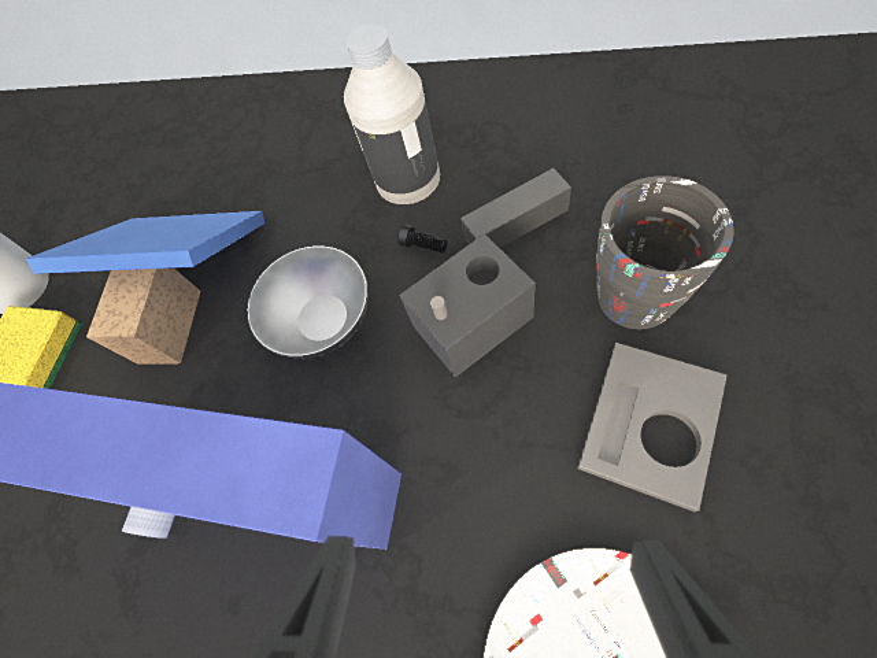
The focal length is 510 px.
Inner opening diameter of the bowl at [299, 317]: 9.6 centimeters
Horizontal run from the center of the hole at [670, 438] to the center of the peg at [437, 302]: 17.1 centimeters
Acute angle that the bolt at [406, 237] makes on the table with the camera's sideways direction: 24°
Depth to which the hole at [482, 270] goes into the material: 2.1 centimeters
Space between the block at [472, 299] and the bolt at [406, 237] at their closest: 3.7 centimeters
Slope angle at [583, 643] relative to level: 0°
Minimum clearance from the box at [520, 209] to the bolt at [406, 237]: 1.6 centimeters
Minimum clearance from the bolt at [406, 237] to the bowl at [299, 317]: 4.7 centimeters
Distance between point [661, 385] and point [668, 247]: 10.3 centimeters
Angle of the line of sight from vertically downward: 26°
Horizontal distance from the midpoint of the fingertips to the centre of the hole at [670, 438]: 13.4 centimeters
